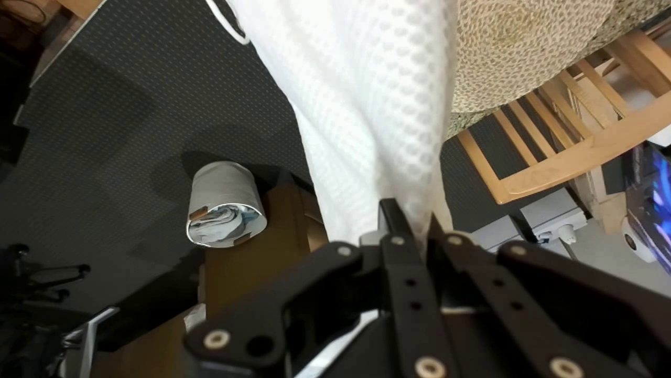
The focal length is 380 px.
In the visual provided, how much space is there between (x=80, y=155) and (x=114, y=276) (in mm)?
1240

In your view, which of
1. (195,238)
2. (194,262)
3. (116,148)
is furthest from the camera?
(194,262)

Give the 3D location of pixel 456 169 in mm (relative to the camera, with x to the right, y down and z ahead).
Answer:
(762, -129, 2478)

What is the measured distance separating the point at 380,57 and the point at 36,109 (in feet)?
6.584

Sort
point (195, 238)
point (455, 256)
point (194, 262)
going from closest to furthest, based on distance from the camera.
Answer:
point (455, 256)
point (195, 238)
point (194, 262)

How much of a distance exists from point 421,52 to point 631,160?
7.098ft

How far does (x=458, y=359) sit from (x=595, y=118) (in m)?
1.049

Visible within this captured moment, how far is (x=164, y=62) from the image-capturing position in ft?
5.168

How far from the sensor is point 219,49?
1.573 m

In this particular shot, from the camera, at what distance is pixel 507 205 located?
3033 millimetres

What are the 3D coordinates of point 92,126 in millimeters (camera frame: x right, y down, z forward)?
(-1121, -290, 1753)

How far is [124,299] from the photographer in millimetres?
3027

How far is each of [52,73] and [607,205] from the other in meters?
3.034

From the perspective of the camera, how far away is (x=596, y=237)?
3.148 metres

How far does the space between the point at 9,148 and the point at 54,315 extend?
9.027 ft

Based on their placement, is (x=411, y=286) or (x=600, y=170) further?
(x=600, y=170)

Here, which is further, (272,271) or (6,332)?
(6,332)

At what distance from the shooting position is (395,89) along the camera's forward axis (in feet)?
0.476

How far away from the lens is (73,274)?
8.525ft

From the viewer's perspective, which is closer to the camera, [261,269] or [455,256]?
[455,256]

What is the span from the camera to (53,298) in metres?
2.742

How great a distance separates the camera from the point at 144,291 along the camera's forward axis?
9.818ft

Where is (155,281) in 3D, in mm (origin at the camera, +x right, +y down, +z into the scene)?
(-1380, 695, 2917)
